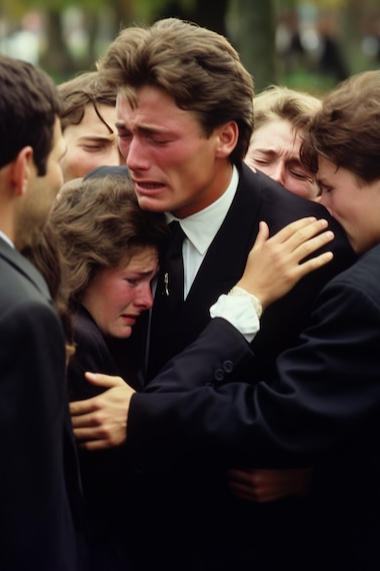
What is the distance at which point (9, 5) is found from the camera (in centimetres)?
3478

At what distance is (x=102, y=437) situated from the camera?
354 centimetres

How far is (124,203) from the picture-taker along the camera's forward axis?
152 inches

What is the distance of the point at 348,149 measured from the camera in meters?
3.53

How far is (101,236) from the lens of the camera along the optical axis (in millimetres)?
3804

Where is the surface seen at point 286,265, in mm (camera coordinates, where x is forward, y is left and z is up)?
(3651, -319, 64)

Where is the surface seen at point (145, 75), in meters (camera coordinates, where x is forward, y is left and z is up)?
(3.60, 0.14, 0.68)

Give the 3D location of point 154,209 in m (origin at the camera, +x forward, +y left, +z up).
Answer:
(3.73, 0.12, 0.25)

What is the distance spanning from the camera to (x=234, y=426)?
3.42 meters

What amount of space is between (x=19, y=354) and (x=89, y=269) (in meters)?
1.12

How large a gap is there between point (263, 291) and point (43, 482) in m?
1.16

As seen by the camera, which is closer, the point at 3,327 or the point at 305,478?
the point at 3,327

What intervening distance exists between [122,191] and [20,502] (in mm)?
1417

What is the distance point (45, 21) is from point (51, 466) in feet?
142

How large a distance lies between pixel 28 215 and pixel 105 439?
942mm

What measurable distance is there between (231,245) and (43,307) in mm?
1201

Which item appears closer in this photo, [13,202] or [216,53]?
[13,202]

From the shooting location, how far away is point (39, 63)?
37.9m

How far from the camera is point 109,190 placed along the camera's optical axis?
3.88 metres

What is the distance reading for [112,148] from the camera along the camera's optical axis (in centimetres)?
513
